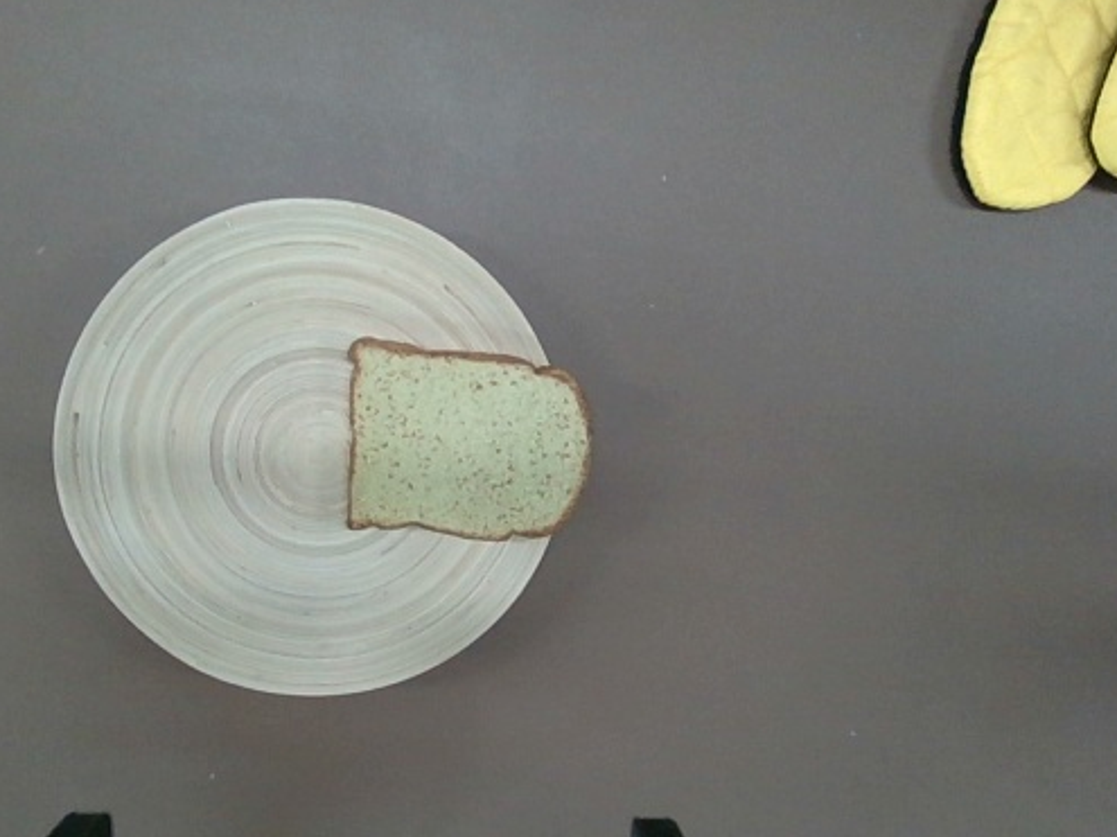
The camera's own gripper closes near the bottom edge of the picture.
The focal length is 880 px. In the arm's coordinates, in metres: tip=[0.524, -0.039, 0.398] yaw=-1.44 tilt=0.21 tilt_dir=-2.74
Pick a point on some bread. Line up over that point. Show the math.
Bread: pixel (472, 443)
Going straight down, the gripper lands at: (378, 431)
Gap right in the image ≈ 0.055 m
Gap up in the image ≈ -0.005 m
Image right, in the arm's axes = (cos(yaw), sin(yaw)) = (cos(-1.44), sin(-1.44)) = (0.130, -0.991)
Image up, in the arm's axes = (-sin(yaw), cos(yaw)) = (0.991, 0.130)
Move = gap right × image right + gap up × image up = 0.055 × (0.130, -0.991) + (-0.005) × (0.991, 0.130) = (0.002, -0.055) m
New position = tip + move = (0.524, -0.039) + (0.002, -0.055) = (0.526, -0.094) m
Length of the move = √(0.002² + (-0.055)²) = 0.055 m
Lined up before moving (within 0.02 m)? 0.055 ≥ 0.02, so no
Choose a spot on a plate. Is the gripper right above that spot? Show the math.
Plate: pixel (201, 425)
Going straight down, the gripper lands at: (378, 431)
Gap right in the image ≈ -0.108 m
Gap up in the image ≈ 0.003 m
Image right, in the arm's axes = (cos(yaw), sin(yaw)) = (cos(-1.44), sin(-1.44)) = (0.130, -0.991)
Image up, in the arm's axes = (-sin(yaw), cos(yaw)) = (0.991, 0.130)
Move = gap right × image right + gap up × image up = -0.108 × (0.130, -0.991) + 0.003 × (0.991, 0.130) = (-0.011, 0.107) m
New position = tip + move = (0.524, -0.039) + (-0.011, 0.107) = (0.513, 0.068) m
Length of the move = √((-0.011)² + 0.107²) = 0.108 m
Lined up (within 0.02 m)? 0.108 ≥ 0.02, so no
